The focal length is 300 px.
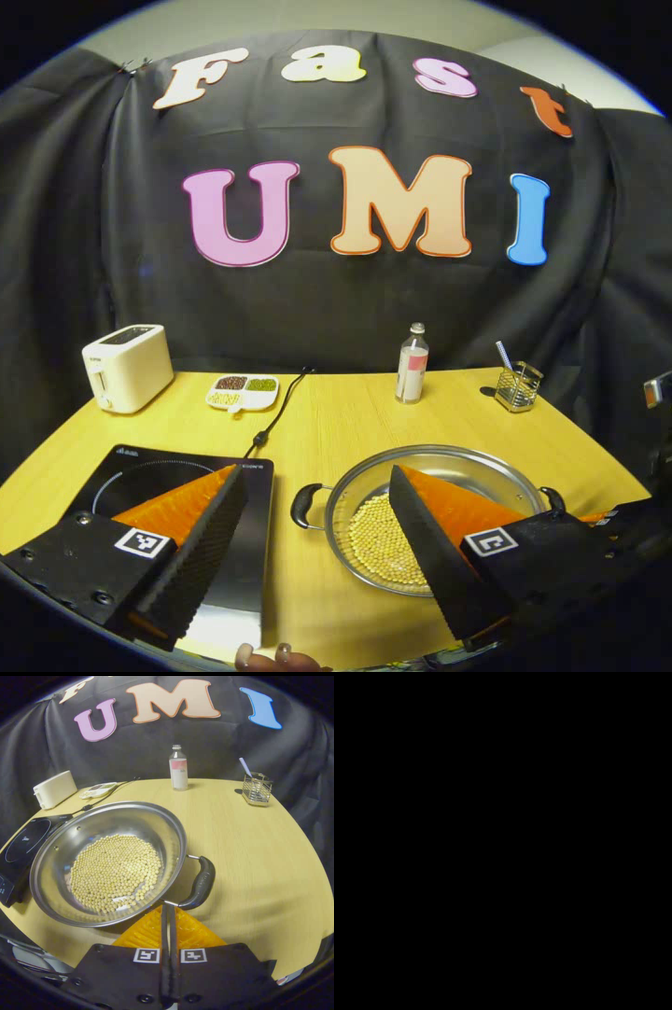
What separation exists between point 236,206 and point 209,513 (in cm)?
71.1

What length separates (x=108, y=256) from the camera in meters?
0.631

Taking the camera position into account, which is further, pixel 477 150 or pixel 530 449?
pixel 477 150

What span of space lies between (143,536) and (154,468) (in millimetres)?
332

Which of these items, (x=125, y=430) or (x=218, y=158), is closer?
(x=125, y=430)

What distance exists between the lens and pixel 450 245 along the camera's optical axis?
2.096ft

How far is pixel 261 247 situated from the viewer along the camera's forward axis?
661 mm

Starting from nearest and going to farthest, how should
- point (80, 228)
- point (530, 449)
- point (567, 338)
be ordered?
point (530, 449) < point (80, 228) < point (567, 338)

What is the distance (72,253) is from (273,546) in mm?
844

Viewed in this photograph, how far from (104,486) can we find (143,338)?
389 mm

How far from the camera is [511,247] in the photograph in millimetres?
640

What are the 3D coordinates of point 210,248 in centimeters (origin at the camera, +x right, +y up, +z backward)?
(-30.9, 24.9, -66.6)

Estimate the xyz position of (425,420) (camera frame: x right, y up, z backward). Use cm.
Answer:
(17.8, -18.6, -54.4)

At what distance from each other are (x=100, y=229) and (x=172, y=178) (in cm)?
28.1

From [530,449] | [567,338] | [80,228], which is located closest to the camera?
[530,449]

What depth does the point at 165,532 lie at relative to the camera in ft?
0.230

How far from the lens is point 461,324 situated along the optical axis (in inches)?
28.51

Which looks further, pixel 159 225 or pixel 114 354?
pixel 159 225

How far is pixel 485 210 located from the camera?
2.013 ft

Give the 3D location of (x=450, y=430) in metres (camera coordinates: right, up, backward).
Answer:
(0.219, -0.197, -0.505)

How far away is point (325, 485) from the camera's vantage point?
0.379m

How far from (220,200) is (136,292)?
0.374 metres

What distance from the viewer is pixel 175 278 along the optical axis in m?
0.696
